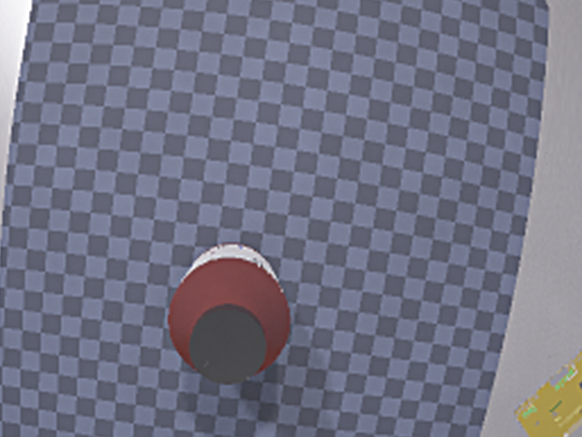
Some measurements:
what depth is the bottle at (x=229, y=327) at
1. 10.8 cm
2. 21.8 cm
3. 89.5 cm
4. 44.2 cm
2

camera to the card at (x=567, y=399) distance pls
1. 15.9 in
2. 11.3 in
1

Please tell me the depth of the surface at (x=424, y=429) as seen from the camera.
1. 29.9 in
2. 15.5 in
2

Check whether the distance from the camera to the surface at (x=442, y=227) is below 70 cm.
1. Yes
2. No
1

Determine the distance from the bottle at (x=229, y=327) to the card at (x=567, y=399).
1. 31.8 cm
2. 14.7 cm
1

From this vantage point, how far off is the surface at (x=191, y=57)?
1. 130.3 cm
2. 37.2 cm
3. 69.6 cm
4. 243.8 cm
2

